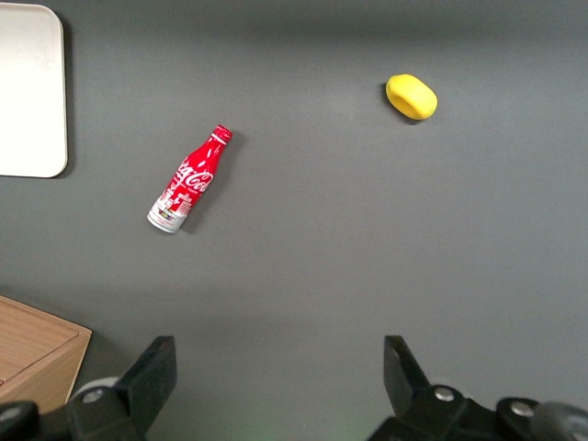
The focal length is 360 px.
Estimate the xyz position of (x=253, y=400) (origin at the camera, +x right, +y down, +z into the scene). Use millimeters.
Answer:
(-82, 325, 638)

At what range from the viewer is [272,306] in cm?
61.7

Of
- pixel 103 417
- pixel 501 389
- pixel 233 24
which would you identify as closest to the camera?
pixel 103 417

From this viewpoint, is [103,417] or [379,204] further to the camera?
[379,204]

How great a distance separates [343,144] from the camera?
577 millimetres

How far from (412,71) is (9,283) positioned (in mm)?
767

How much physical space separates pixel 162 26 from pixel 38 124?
263mm

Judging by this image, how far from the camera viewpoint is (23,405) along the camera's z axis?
9.4cm

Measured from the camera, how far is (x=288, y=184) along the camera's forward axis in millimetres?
586

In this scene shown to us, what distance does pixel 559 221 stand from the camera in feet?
1.926

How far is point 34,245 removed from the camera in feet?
1.978

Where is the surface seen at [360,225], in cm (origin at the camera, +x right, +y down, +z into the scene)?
(10.5, 0.8, 59.5)

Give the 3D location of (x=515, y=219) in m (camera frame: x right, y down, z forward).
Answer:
(0.364, -0.003, 0.587)

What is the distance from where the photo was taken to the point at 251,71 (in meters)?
0.564

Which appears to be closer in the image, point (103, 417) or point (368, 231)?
point (103, 417)

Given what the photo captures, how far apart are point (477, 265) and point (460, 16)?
0.402m

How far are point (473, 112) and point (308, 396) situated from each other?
0.562m

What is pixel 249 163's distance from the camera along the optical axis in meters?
0.582

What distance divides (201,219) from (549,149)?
0.583m

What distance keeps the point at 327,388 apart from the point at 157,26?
0.675 m

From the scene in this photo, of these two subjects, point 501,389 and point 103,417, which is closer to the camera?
point 103,417

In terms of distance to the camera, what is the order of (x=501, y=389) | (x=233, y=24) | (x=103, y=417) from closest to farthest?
(x=103, y=417), (x=233, y=24), (x=501, y=389)

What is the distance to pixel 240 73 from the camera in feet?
1.854
